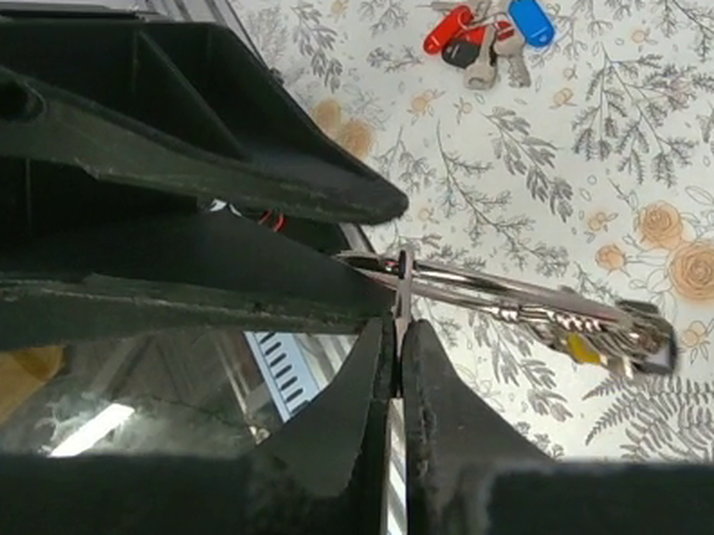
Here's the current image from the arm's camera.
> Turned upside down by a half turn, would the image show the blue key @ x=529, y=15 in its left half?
Yes
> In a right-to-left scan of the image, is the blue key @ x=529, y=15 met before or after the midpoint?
Before
